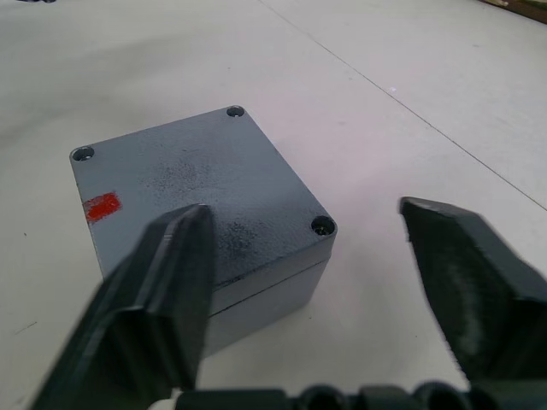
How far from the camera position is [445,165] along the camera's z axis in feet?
0.685

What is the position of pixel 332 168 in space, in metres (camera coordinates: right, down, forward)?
(0.033, -0.020, 0.196)

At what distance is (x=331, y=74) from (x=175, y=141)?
0.182 meters

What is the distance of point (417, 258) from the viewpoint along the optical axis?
97 millimetres

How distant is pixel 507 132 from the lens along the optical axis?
0.779ft

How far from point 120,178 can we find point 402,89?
23.0 cm

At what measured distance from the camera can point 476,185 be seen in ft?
0.654

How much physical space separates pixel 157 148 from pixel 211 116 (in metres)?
0.026

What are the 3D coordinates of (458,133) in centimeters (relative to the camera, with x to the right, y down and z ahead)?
(12.7, -4.9, 23.2)

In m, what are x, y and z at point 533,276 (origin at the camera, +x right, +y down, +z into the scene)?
(0.047, 0.013, 0.061)

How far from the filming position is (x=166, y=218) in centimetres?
9.1

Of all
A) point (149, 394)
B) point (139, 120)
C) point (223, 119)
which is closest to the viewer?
point (149, 394)

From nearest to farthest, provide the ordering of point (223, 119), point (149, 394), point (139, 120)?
1. point (149, 394)
2. point (223, 119)
3. point (139, 120)

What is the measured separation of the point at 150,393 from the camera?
68 mm

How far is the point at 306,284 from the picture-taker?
0.120 metres

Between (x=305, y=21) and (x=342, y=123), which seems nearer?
(x=342, y=123)

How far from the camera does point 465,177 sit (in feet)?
0.667

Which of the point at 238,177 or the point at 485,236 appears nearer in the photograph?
the point at 485,236

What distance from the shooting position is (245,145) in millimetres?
126

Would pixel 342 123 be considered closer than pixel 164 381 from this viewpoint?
No

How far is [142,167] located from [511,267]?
0.108m

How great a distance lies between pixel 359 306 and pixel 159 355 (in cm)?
8.9

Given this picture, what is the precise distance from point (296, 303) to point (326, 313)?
0.56 inches
